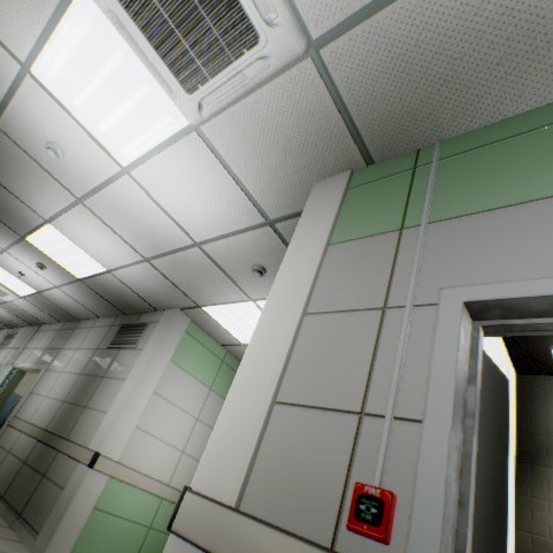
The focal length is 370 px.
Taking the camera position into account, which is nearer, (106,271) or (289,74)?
(289,74)

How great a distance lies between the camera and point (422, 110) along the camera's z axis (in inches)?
86.2

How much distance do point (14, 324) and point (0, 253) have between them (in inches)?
207

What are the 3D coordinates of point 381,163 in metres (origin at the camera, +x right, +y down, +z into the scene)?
(0.66, -0.72, 2.50)

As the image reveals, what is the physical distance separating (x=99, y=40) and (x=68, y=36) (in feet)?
0.81

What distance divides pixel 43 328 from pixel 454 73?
32.0 ft

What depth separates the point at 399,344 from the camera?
4.95 feet

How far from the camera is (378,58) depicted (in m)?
2.05

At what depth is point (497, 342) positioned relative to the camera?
6197 mm

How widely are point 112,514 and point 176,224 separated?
142 inches

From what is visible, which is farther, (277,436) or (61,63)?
(61,63)

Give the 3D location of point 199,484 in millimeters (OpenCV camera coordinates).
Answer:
(-347, 932, 1562)

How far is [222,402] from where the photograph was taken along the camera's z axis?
19.0 feet

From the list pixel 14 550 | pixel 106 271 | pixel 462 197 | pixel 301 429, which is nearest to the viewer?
pixel 301 429

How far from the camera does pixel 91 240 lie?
455 centimetres

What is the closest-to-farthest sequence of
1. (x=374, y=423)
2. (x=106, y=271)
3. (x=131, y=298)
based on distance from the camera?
1. (x=374, y=423)
2. (x=106, y=271)
3. (x=131, y=298)

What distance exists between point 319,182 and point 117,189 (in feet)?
6.70

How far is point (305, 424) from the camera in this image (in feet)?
4.97

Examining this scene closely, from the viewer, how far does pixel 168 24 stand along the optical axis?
2.15 meters

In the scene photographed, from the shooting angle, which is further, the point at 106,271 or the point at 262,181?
the point at 106,271

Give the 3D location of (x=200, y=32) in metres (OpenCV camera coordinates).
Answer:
(-0.44, -1.37, 2.14)

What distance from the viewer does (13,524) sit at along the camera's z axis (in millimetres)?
4102

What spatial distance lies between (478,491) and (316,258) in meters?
1.30
